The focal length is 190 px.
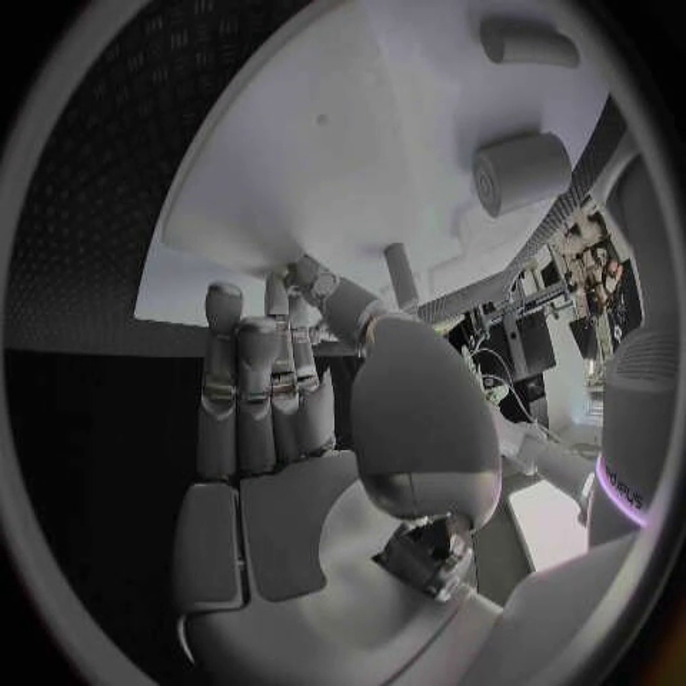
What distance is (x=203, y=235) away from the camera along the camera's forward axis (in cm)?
7.5

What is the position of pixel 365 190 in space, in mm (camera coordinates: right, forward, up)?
(14, 88, 63)

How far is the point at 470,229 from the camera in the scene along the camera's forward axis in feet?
0.443

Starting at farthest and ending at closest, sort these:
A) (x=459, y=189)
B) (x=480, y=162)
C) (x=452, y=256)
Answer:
(x=452, y=256), (x=459, y=189), (x=480, y=162)

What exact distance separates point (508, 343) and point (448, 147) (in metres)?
1.319

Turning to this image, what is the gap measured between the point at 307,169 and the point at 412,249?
0.122 m

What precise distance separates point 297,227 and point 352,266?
68 millimetres

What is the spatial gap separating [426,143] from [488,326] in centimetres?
127.3

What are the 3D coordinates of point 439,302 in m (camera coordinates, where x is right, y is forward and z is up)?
(0.221, 0.380, 0.069)

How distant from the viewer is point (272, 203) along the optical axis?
0.076m

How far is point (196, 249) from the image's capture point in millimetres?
81

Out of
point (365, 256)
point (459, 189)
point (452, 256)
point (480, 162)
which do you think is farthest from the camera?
point (452, 256)

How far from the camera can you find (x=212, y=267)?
0.106 meters

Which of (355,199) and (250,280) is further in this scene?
(250,280)

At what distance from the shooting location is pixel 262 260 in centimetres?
11.0

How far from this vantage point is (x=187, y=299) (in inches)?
4.92

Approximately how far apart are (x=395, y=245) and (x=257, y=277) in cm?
9.9

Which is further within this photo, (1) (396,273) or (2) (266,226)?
(1) (396,273)

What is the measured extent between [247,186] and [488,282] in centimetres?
45.4

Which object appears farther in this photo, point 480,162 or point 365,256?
point 365,256

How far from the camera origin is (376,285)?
0.685 feet

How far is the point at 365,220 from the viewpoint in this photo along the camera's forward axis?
109 millimetres

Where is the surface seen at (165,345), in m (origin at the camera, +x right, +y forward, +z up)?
(-0.224, 0.189, -0.003)
